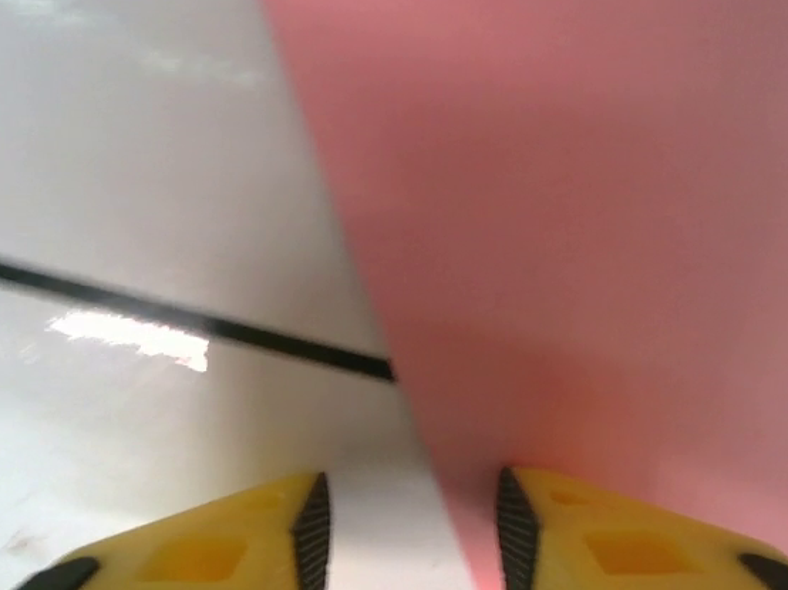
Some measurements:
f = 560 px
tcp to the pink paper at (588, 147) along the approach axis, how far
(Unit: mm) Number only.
12
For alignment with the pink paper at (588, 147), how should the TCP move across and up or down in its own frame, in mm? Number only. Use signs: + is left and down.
-24, -55
